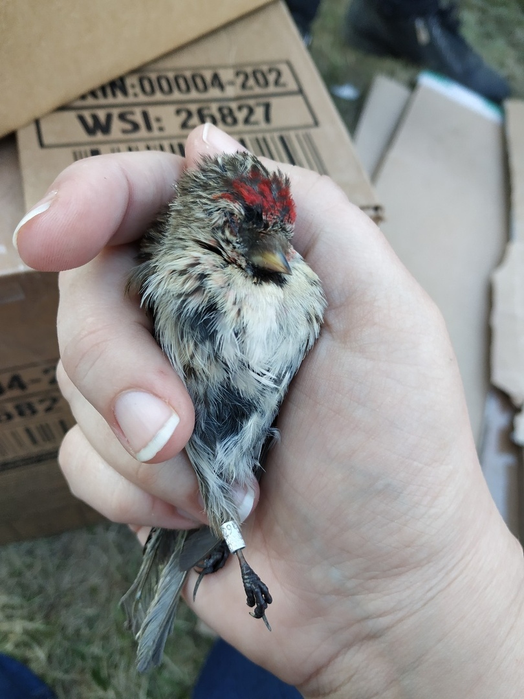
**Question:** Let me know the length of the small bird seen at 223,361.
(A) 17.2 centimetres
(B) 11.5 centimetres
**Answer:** (B)

